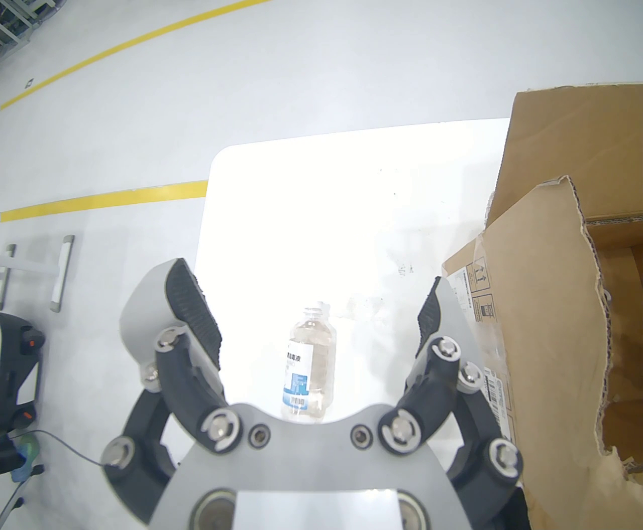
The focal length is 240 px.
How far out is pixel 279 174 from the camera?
1.615 ft

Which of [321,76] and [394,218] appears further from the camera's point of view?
[321,76]

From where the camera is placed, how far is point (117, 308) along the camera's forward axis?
49.41 inches

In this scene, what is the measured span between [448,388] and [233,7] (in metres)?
2.44

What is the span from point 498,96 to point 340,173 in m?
1.18

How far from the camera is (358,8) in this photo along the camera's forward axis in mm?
1315

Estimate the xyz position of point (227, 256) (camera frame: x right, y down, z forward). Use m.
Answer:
(-0.172, -0.023, 0.479)

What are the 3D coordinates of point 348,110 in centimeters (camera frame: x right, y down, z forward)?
(17.7, -79.6, 119.7)

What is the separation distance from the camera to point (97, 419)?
1.14 meters

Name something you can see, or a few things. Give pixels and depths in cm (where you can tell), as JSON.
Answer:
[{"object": "table", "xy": [326, 191], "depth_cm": 46.2}, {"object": "box", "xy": [547, 311]}, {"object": "clear bottle", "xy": [307, 367]}]

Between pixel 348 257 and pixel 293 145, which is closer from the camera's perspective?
pixel 348 257

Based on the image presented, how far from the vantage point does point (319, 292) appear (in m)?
0.43

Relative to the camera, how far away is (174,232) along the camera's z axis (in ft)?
4.19

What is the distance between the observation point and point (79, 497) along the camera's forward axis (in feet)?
3.58

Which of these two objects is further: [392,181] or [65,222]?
[65,222]

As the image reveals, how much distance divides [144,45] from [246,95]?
118.4 centimetres

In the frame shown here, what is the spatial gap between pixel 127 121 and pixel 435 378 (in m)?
2.22

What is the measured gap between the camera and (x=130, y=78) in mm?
1636
